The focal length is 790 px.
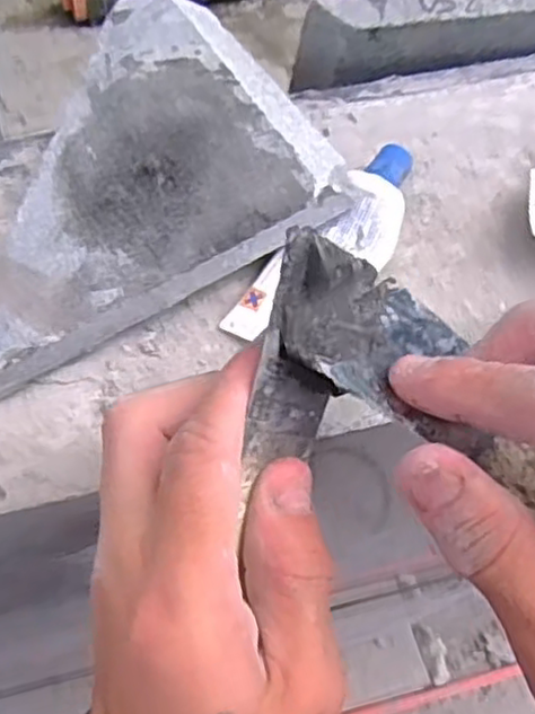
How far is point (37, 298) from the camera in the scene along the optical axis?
304 mm

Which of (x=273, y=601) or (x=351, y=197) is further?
(x=351, y=197)

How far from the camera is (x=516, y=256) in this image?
1.182ft

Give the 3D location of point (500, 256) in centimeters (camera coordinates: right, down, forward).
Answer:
(10.3, -4.4, 35.9)

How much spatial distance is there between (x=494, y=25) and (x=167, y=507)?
310 mm

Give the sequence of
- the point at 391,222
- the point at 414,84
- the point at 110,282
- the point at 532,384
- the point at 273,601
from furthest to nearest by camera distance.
the point at 414,84
the point at 391,222
the point at 110,282
the point at 273,601
the point at 532,384

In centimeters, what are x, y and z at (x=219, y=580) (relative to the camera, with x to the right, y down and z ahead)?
(-1.1, 5.3, 18.1)

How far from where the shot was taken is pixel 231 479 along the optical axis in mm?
188

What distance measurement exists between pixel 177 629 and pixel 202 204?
192 millimetres

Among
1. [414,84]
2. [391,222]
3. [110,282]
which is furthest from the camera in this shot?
[414,84]

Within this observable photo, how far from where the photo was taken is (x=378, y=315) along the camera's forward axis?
227mm

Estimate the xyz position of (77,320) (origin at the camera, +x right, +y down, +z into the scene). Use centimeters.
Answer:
(-7.3, -1.4, 29.9)

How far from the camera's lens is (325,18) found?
376mm

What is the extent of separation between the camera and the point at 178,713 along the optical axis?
178 mm

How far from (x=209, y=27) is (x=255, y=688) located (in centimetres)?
30.7

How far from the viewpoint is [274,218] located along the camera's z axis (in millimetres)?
318

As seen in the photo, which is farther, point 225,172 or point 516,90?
point 516,90

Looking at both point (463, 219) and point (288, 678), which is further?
point (463, 219)

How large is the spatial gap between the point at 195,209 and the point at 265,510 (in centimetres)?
15.6

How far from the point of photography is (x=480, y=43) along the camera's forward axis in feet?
1.313

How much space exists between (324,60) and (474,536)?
285 mm

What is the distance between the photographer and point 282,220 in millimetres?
318

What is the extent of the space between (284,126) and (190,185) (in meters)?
0.051
